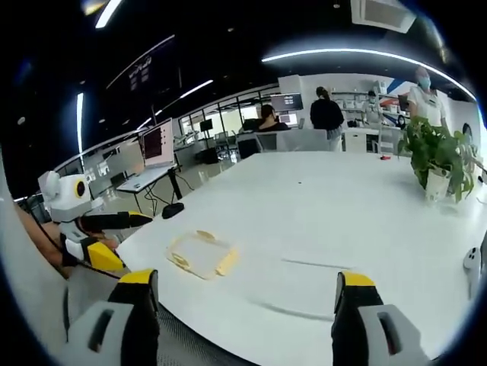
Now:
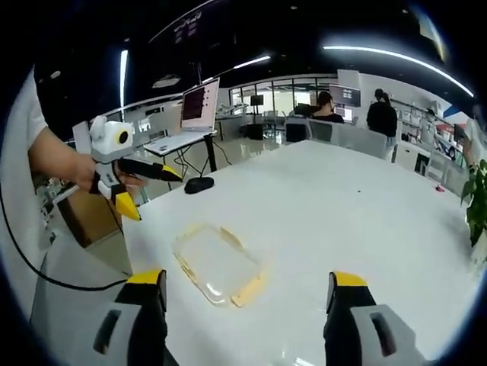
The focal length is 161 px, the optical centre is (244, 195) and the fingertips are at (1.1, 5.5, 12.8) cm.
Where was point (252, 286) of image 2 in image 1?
[227, 260]
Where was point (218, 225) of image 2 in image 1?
[195, 230]
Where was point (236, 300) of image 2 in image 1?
[219, 271]
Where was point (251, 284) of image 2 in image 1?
[226, 259]
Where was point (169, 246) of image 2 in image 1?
[162, 256]
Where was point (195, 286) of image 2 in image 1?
[189, 272]
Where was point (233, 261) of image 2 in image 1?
[211, 250]
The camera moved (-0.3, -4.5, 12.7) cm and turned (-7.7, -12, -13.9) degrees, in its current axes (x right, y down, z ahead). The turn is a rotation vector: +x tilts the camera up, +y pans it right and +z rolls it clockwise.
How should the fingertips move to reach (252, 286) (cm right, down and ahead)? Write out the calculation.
Same point in image 1: (227, 260)
Lens distortion: too large to triangulate
Depth ≈ 21.0 cm
Right of the camera ≈ 1.2 cm
Down from the camera ≈ 13.5 cm
From the fingertips = (right, down, depth) − fingertips = (1.2, 13.5, 21.0) − (1.1, 5.5, 12.8) = (0.1, 8.0, 8.2) cm
Between the fingers? no
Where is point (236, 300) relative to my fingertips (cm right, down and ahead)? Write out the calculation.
Same point in image 1: (219, 271)
Lens distortion: too large to triangulate
Depth ≈ 18.9 cm
Right of the camera ≈ -1.1 cm
Down from the camera ≈ 14.7 cm
From the fingertips = (right, down, depth) − fingertips = (-1.1, 14.7, 18.9) − (1.1, 5.5, 12.8) = (-2.2, 9.2, 6.1) cm
Between the fingers? no
